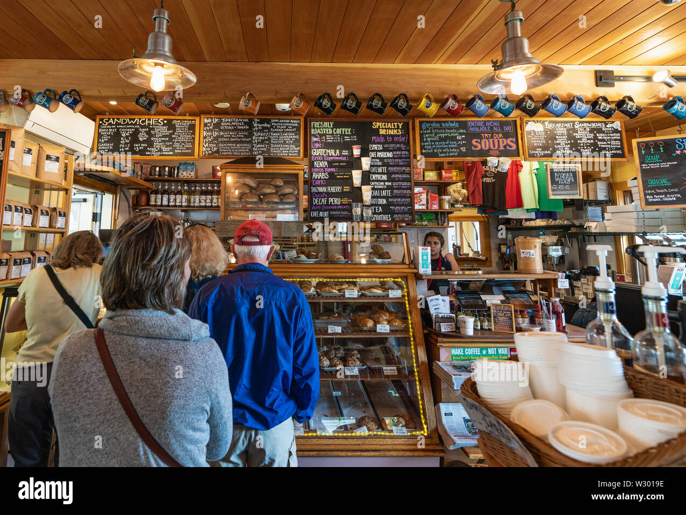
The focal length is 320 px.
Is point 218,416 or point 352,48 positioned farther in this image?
point 352,48

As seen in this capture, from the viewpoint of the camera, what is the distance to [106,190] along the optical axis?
204 inches

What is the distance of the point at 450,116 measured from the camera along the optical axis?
3835 millimetres

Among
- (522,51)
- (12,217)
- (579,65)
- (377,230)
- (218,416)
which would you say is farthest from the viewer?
(377,230)

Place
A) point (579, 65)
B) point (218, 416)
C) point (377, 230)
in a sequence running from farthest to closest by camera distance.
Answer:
point (377, 230)
point (579, 65)
point (218, 416)

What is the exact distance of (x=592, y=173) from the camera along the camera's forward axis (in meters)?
6.39

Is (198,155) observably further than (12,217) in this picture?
Yes

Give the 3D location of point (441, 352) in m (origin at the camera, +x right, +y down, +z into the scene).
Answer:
(0.82, 0.79, 2.63)

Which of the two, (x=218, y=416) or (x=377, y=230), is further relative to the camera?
(x=377, y=230)

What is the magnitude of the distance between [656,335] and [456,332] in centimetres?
198

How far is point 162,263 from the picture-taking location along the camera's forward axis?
3.09 ft

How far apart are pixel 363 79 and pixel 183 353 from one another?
3336 millimetres

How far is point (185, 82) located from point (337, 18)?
1.35 m

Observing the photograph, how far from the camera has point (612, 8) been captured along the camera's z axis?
2.56 m

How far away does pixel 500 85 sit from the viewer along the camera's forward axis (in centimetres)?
259

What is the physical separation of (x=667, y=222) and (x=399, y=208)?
482 centimetres

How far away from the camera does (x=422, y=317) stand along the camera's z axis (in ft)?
9.97

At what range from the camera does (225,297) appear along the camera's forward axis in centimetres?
160

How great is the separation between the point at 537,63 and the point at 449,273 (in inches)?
66.3

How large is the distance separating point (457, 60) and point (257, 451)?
386cm

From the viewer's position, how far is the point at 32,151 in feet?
10.1

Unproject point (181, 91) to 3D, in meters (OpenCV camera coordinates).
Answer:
(-1.64, -1.67, 3.18)

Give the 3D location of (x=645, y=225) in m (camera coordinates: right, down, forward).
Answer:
(5.00, -0.53, 5.25)
